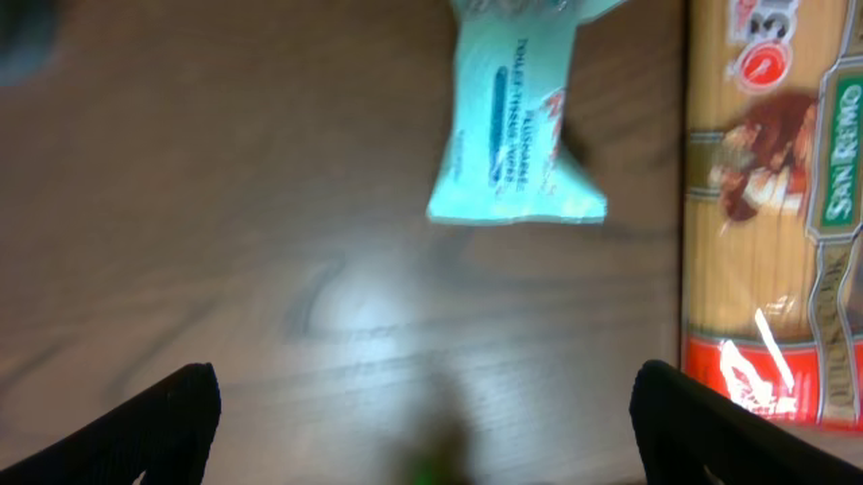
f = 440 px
Find the distance between the blue packet located at (514, 179) and the camera. Report lengths in inches. Just the number.

8.0

Give the vertical distance between the gripper's pointing direction and the blue packet located at (514, 179) in the hand-mounted camera view. Report lengths in inches. Just the number. Positive means up.

+0.5

gripper to the pasta packet located at (774, 116): go left or go right?

right

fingertips to the pasta packet located at (774, 116), forward component along the gripper's pointing direction only (inches)? Just the number.

4.8

How far is the pasta packet located at (774, 116) from the tool's pointing line, up or down, in the wrist camera image (inches)? Just the number. Positive means up.

+1.7

